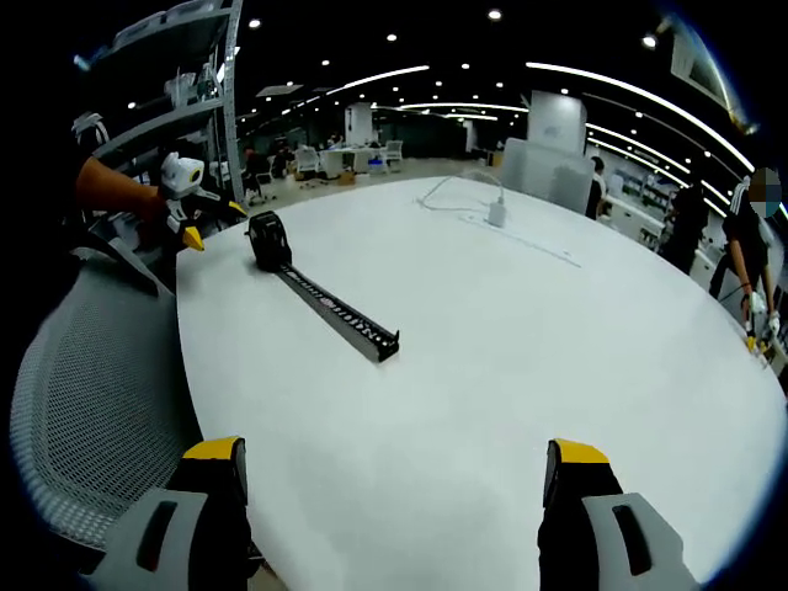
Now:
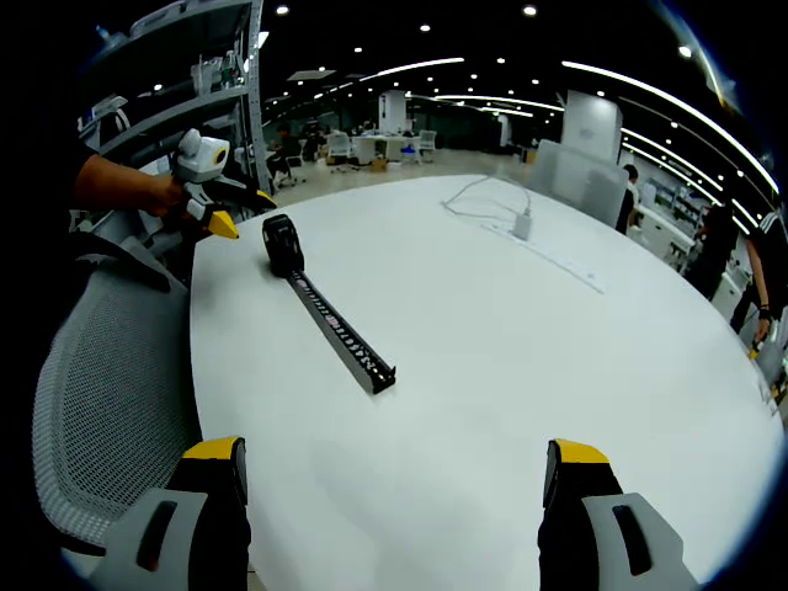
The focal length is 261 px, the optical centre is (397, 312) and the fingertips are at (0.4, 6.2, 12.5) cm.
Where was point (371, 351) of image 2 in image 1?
[371, 323]
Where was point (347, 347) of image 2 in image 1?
[347, 322]
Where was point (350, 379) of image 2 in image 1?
[351, 351]
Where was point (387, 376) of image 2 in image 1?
[391, 342]
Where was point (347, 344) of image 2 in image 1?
[346, 319]
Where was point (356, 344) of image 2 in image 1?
[355, 318]
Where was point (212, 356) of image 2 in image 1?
[205, 350]
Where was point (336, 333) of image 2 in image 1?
[333, 311]
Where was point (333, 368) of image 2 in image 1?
[332, 344]
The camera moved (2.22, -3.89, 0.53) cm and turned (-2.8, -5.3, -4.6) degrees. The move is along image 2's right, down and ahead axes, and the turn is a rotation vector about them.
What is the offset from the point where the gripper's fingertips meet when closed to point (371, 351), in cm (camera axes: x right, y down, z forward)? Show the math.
In image 1: (371, 323)
Lens distortion: small
With the camera's turn undone = (371, 323) rotated by (2.8, 5.3, 4.6) degrees = (395, 309)
Shift in y = 309 - 351 = -42 px
Pixels from centre = 309 - 312 = -3 px
Depth = (focal length * move down - pixels from centre * move ahead) / shift = (261 * (-3.89) - (-3) * 0.53) / (-42) = (-1015.29 - (-1.59)) / (-42) = -1013.7 / (-42) = 24.1 cm
Right of the camera = (x - centre x) * depth / focal length = (371 - 397) * 24.1 / 261 = -2.4 cm
Down from the camera = (y - centre y) * depth / focal length = (351 - 312) * 24.1 / 261 = 3.6 cm
Offset = (right, down, depth) - fingertips = (-2.4, 3.6, 24.1) - (0.4, 6.2, 12.5) = (-2.8, -2.6, 11.6) cm
Is that point where the fingertips would close? no
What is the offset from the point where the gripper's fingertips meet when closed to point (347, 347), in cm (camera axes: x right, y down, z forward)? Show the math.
In image 1: (347, 322)
Lens distortion: small
With the camera's turn undone = (347, 322) rotated by (2.8, 5.3, 4.6) degrees = (372, 306)
Shift in y = 306 - 347 = -41 px
Pixels from centre = 306 - 312 = -6 px
Depth = (focal length * move down - pixels from centre * move ahead) / shift = (261 * (-3.89) - (-6) * 0.53) / (-41) = (-1015.29 - (-3.18)) / (-41) = -1012.11 / (-41) = 24.7 cm
Right of the camera = (x - centre x) * depth / focal length = (347 - 397) * 24.7 / 261 = -4.7 cm
Down from the camera = (y - centre y) * depth / focal length = (347 - 312) * 24.7 / 261 = 3.3 cm
Offset = (right, down, depth) - fingertips = (-4.7, 3.3, 24.7) - (0.4, 6.2, 12.5) = (-5.1, -2.9, 12.2) cm
Is that point where the fingertips would close? no
